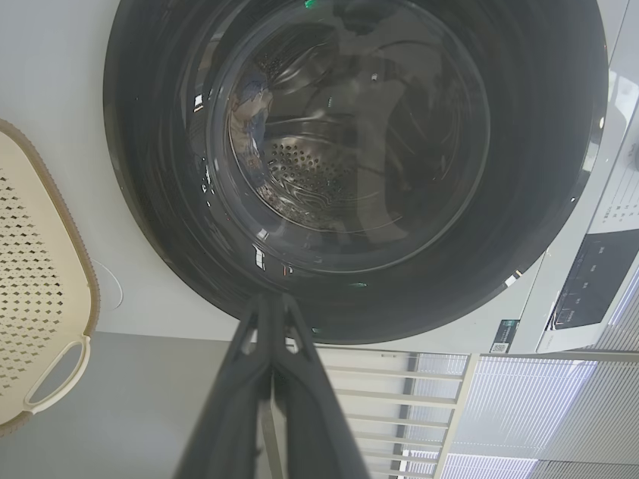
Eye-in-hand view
**Question:** What's the 3D distance the spot at pixel x=410, y=298 to the spot at pixel x=203, y=117?
**Answer:** 29.5 cm.

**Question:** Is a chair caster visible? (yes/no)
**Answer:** No.

